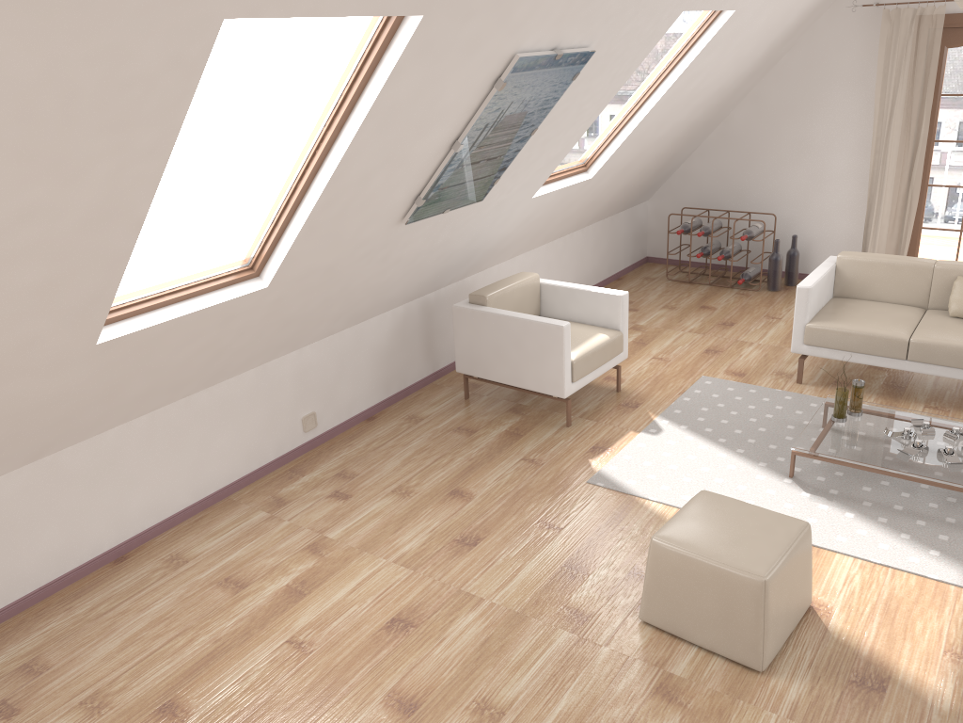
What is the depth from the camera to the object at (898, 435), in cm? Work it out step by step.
Opposite edges: (885, 434), (916, 434)
Real size across the view ≈ 15.4 cm
Size in the image = 916 - 885 = 31 px
Focal length ≈ 830 px
Distance = focal length * real size / size in the image = 830 * 15.4 / 31 = 412.3 cm
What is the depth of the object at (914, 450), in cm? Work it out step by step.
Opposite edges: (901, 448), (928, 453)
Real size across the view ≈ 13.1 cm
Size in the image = sqrt((928 - 901)^2 + (453 - 448)^2) = 27 px
Distance = focal length * real size / size in the image = 830 * 13.1 / 27 = 402.7 cm
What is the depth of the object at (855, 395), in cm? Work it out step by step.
Opposite edges: (858, 379), (854, 415)
Real size across the view ≈ 19.2 cm
Size in the image = sqrt((858 - 854)^2 + (415 - 379)^2) = 36 px
Distance = focal length * real size / size in the image = 830 * 19.2 / 36 = 442.7 cm
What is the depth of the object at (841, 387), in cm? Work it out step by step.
Opposite edges: (843, 362), (842, 420)
Real size across the view ≈ 30.1 cm
Size in the image = sqrt((843 - 842)^2 + (420 - 362)^2) = 58 px
Distance = focal length * real size / size in the image = 830 * 30.1 / 58 = 430.7 cm
